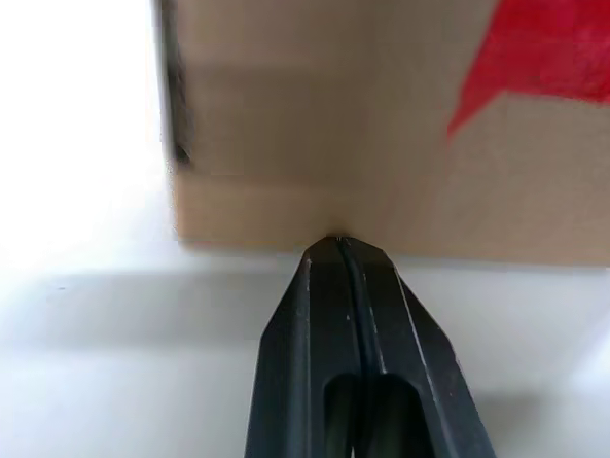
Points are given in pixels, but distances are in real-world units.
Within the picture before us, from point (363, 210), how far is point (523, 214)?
34 millimetres

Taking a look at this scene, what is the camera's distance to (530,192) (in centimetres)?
8.0

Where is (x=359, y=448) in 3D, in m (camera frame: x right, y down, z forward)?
(0.009, 0.035, 0.065)

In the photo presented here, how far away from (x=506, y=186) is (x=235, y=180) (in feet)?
0.17

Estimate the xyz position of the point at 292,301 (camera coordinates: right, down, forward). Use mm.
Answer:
(-2, 12, 68)

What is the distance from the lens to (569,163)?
7.5 cm

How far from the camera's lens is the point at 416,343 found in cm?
6.1

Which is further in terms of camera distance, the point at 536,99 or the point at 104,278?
the point at 104,278

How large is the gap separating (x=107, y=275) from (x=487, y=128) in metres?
0.09

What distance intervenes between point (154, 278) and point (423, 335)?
0.06 meters

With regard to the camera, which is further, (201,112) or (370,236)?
(370,236)

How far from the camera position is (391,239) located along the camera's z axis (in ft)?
0.29

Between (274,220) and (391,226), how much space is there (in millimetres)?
24

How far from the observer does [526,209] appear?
8.3 cm

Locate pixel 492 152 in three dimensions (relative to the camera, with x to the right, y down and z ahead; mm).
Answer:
(34, -14, 73)

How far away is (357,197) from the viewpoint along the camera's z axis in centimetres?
7.8

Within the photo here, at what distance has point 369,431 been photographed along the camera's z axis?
0.06 m

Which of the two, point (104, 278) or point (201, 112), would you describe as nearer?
point (201, 112)

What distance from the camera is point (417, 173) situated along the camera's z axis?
7.5cm

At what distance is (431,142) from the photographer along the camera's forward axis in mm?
70
